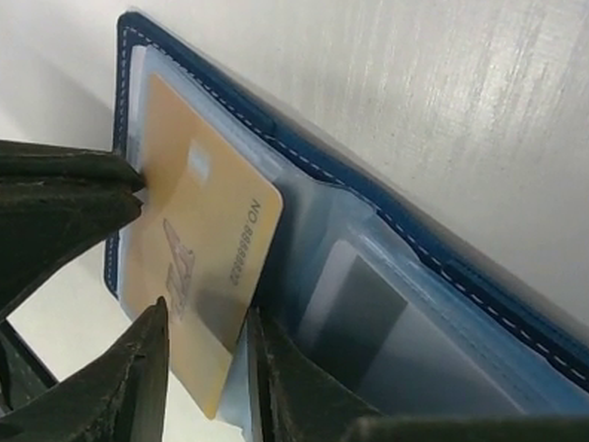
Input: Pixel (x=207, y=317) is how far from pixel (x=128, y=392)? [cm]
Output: 6.3 cm
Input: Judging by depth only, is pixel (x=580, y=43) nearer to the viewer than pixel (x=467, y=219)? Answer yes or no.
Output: Yes
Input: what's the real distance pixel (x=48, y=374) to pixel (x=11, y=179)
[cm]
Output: 24.2 cm
